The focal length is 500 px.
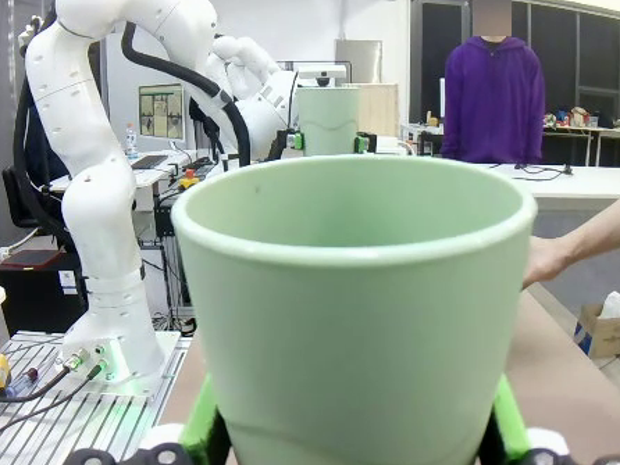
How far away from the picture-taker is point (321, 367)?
78 millimetres

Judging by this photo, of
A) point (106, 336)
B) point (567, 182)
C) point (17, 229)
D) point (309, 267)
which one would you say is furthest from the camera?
point (17, 229)

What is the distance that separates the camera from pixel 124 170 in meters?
0.821

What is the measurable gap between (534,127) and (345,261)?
231.8cm

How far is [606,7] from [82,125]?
263.17 inches

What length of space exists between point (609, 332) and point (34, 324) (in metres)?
2.849

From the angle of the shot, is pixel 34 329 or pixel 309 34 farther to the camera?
pixel 309 34

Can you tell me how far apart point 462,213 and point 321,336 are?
0.058 metres

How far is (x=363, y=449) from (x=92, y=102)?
2.712ft

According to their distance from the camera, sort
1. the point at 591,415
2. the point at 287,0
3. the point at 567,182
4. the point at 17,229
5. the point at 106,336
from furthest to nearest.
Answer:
1. the point at 287,0
2. the point at 17,229
3. the point at 567,182
4. the point at 106,336
5. the point at 591,415

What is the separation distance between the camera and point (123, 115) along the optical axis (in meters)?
5.094

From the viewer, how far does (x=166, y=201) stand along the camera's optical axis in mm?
2384

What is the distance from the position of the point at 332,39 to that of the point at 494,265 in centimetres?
609.9

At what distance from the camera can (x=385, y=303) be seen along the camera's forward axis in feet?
0.238

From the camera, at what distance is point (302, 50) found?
5700 mm

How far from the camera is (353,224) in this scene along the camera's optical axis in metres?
0.135

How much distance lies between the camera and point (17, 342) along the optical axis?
0.977 metres

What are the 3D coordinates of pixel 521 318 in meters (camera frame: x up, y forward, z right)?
(-0.148, 0.791, 0.363)

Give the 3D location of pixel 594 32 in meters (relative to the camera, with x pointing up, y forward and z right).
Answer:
(2.735, 5.616, 3.853)

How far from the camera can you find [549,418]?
21.12 inches

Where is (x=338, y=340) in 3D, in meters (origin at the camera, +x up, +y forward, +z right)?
(-0.017, 0.076, 0.004)

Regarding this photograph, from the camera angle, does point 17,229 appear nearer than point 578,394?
No

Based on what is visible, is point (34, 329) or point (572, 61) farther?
point (572, 61)
